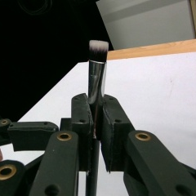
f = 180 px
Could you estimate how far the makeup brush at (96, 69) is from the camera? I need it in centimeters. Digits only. 8.8
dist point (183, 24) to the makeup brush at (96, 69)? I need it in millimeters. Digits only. 1527
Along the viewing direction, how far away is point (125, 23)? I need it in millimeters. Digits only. 1600
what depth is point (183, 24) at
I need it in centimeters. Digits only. 137.8
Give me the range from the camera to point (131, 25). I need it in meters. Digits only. 1.587
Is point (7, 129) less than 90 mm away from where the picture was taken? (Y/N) N
